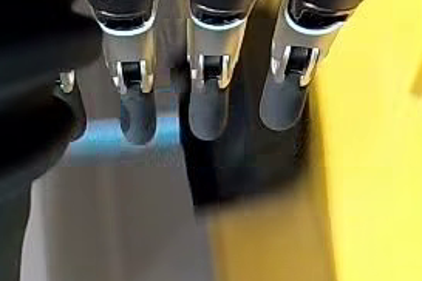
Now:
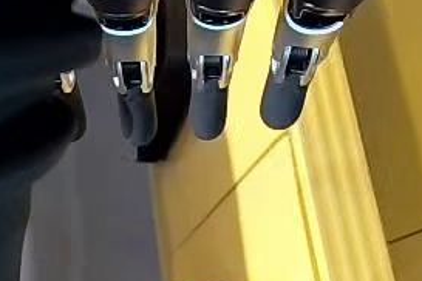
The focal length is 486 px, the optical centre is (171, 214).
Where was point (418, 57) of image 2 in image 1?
out of view
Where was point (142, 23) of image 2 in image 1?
on the gripper
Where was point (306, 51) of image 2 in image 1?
on the gripper
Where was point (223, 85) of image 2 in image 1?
on the gripper
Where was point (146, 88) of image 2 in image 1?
on the gripper
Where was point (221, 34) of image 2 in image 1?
on the gripper
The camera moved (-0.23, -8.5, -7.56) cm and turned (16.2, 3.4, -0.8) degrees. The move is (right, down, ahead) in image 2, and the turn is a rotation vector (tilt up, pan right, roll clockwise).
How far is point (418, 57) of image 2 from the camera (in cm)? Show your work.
Match in image 1: out of view, so can't triangulate
Depth by eye ~ 64.2 cm
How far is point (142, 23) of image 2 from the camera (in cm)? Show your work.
Match in image 1: it moves with the camera, so can't triangulate
Depth by eye ~ 13.7 cm
